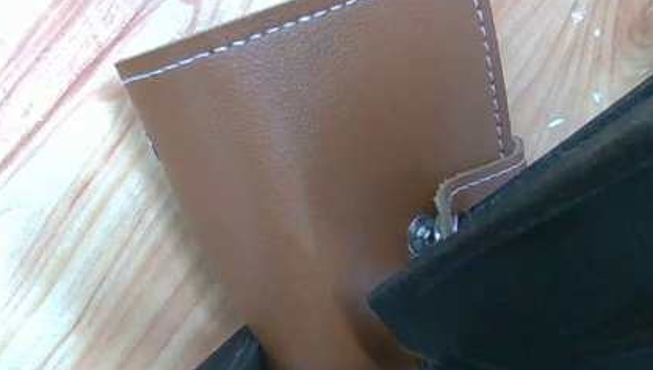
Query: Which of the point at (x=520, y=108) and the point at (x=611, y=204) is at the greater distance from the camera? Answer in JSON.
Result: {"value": "point at (x=520, y=108)"}
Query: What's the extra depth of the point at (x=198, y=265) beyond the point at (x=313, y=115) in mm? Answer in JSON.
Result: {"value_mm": 32}
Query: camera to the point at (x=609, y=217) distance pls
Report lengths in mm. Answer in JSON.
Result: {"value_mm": 80}
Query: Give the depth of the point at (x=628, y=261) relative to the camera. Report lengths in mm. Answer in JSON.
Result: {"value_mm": 81}
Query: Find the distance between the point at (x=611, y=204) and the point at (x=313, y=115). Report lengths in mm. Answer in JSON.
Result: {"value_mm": 54}
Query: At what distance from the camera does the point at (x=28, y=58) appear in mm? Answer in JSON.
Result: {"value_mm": 132}
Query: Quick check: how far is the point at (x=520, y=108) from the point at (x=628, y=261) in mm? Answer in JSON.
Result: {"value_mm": 93}
